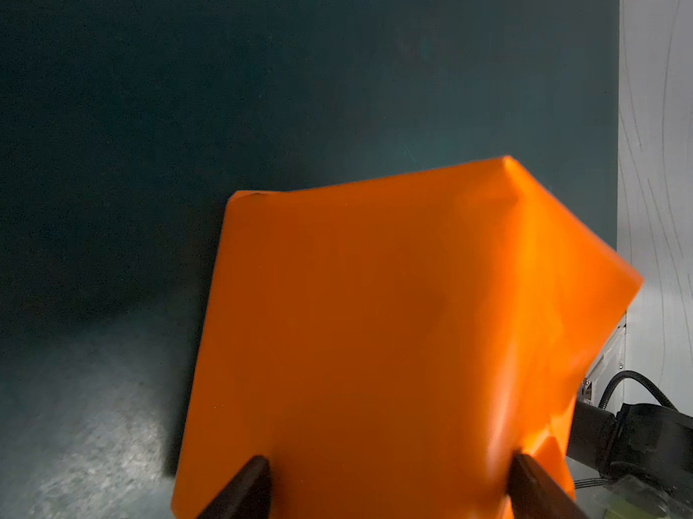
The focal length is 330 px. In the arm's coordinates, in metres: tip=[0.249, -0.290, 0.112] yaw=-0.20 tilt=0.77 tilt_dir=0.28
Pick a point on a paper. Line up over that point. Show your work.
Paper: pixel (382, 335)
Spot straight below the gripper: (390, 479)
Gap right in the image ~ -0.004 m
Gap up in the image ~ 0.041 m
Image right, in the arm's axes = (cos(yaw), sin(yaw)) = (cos(-0.20), sin(-0.20)) = (0.980, -0.199)
Image up, in the arm's axes = (-sin(yaw), cos(yaw)) = (0.199, 0.980)
Move = gap right * image right + gap up * image up = -0.004 * (0.980, -0.199) + 0.041 * (0.199, 0.980) = (0.004, 0.041) m
New position = tip + move = (0.249, -0.290) + (0.004, 0.041) = (0.253, -0.249) m
Length of the move = sqrt(0.004**2 + 0.041**2) = 0.041 m
Lined up before moving (within 0.02 m)? 0.041 >= 0.02, so no
